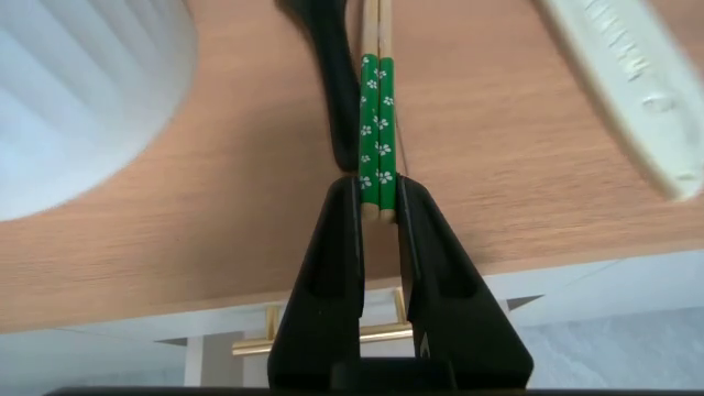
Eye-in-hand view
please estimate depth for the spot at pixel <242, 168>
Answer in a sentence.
Along the camera's viewing axis, the spot at pixel <242, 168> is 16.9 centimetres out.
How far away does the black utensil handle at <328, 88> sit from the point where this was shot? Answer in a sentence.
The camera is separated from the black utensil handle at <328, 88> by 16.3 centimetres.
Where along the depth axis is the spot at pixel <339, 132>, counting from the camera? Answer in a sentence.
Measured from the camera, the spot at pixel <339, 132> is 15.9 centimetres away.
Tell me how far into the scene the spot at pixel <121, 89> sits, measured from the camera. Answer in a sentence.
The spot at pixel <121, 89> has a depth from the camera of 15.0 centimetres.
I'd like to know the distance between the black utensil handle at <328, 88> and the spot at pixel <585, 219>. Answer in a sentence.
The distance separating the black utensil handle at <328, 88> and the spot at pixel <585, 219> is roughly 12.6 centimetres.
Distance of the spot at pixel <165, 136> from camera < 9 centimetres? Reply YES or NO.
NO
